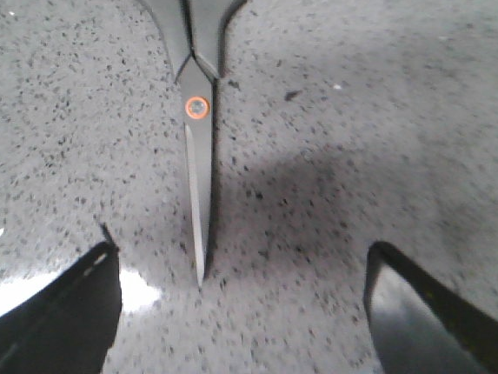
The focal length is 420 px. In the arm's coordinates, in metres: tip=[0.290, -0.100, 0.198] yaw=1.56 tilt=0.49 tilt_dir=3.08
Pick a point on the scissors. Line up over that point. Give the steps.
Scissors: at (196, 87)
Going straight down, the gripper lands at: (243, 245)
Gap right in the picture ≈ -0.021 m
Gap up in the picture ≈ 0.078 m
Picture right, in the arm's axes = (cos(yaw), sin(yaw)) = (cos(1.56), sin(1.56)) = (0.011, 1.000)
Picture up, in the arm's axes = (-sin(yaw), cos(yaw)) = (-1.000, 0.011)
Move = gap right · picture right + gap up · picture up = -0.021 · (0.011, 1.000) + 0.078 · (-1.000, 0.011) = (-0.078, -0.020) m
Target = tip + move = (0.290, -0.100) + (-0.078, -0.020) = (0.212, -0.120) m
Distance to move = √((-0.078)² + (-0.020)²) = 0.081 m
Already lined up (within 0.02 m)? 0.081 ≥ 0.02, so no
